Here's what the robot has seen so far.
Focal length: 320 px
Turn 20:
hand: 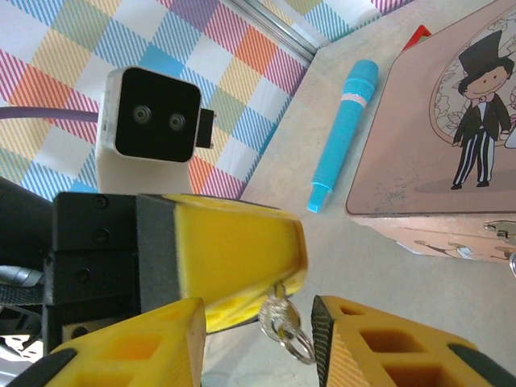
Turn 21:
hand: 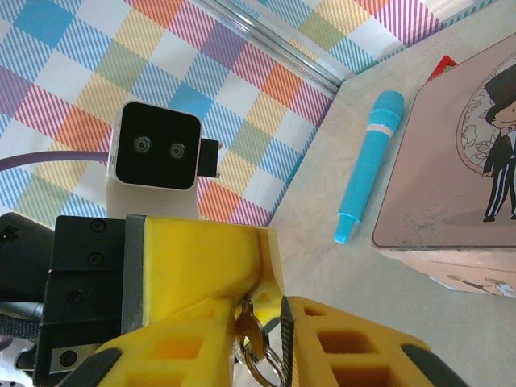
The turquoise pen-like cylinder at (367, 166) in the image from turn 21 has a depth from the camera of 44.3 cm.
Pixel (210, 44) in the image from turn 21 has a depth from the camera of 76.8 cm.
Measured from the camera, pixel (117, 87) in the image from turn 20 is 14.2 cm away.
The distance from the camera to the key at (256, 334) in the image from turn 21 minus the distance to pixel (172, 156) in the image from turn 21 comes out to -8.0 cm.
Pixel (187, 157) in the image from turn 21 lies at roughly 17.1 cm from the camera.
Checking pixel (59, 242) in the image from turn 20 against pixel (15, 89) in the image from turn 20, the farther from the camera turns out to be pixel (15, 89) in the image from turn 20.
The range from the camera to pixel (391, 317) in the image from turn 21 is 31.5 cm.
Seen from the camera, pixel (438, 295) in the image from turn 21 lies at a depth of 28.3 cm.
